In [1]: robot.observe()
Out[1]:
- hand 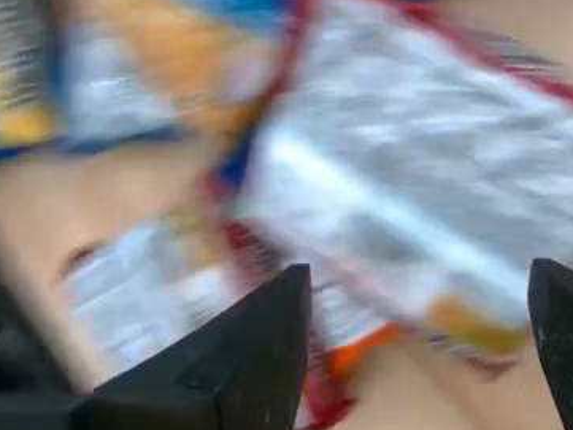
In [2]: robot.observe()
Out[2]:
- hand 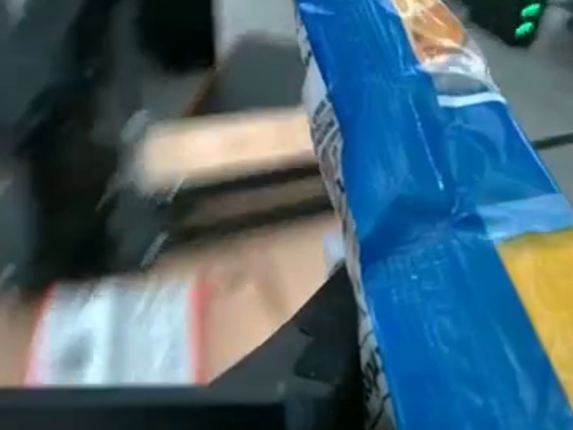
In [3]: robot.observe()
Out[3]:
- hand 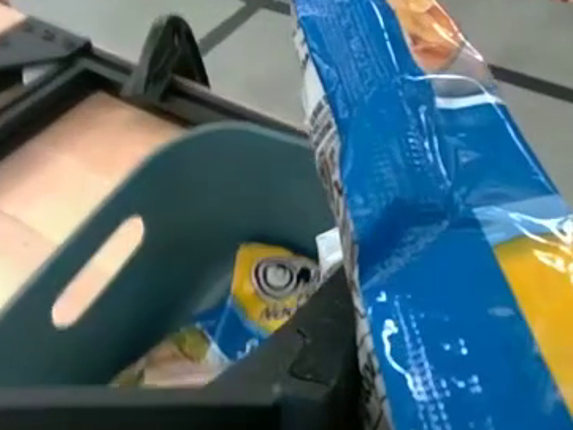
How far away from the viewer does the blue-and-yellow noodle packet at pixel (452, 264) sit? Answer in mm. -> 64 mm
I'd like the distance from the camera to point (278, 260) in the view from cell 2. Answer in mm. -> 466 mm
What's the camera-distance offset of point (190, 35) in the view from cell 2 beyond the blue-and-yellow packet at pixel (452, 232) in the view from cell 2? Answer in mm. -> 2278 mm
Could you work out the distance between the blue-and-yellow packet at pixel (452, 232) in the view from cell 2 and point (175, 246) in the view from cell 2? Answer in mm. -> 422 mm
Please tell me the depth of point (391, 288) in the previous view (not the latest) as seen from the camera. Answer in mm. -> 65 mm
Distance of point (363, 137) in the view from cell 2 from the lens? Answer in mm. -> 77 mm
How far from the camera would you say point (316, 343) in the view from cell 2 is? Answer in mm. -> 69 mm
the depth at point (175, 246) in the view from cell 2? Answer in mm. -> 469 mm
